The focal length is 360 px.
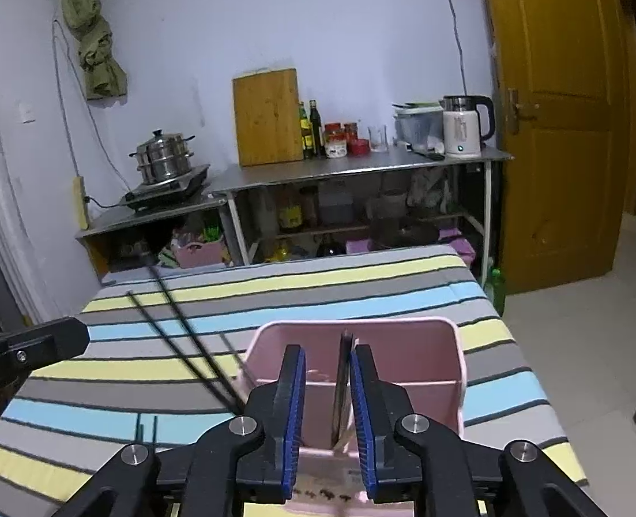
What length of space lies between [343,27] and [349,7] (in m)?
0.112

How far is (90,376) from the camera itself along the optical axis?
0.437 meters

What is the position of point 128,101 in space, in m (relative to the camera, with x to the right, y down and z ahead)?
(-0.963, -0.801, 1.496)

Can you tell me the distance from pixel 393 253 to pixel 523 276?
1200 millimetres

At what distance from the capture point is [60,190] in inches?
46.37

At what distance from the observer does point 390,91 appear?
1.491m

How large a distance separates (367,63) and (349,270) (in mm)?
1237

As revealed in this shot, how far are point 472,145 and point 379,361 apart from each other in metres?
1.153

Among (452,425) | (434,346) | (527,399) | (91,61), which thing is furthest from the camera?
(91,61)

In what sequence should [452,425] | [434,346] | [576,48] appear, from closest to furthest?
[452,425] → [434,346] → [576,48]

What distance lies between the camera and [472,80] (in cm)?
145.0

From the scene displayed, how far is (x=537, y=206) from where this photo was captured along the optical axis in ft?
4.431

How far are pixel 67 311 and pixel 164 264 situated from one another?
485 mm

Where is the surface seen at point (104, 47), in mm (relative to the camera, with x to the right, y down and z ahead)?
(-1039, -1032, 1268)

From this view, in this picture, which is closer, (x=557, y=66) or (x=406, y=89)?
(x=557, y=66)

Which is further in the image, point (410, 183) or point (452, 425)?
point (410, 183)

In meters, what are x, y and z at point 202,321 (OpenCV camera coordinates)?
(-0.184, 0.099, 0.541)

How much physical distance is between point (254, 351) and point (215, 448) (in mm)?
182

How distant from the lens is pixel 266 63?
145.0 cm

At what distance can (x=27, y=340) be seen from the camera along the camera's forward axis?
0.372 feet

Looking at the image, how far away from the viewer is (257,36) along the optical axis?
1.392 metres

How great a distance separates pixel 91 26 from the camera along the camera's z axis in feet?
3.966

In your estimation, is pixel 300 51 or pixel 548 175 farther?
pixel 300 51
